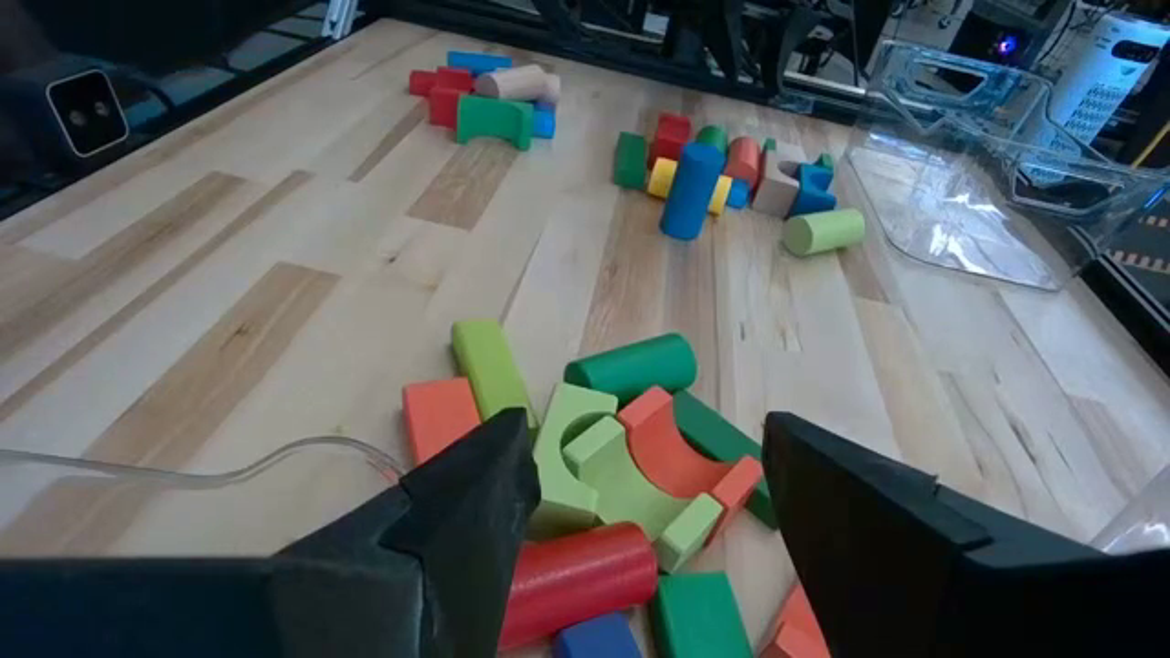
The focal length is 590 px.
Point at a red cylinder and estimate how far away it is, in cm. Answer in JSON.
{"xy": [587, 574], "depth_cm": 20.0}
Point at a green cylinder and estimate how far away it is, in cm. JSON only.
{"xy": [648, 364], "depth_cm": 28.5}
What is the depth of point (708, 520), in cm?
22.3
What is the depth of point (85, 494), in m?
0.21
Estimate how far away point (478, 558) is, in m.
0.08
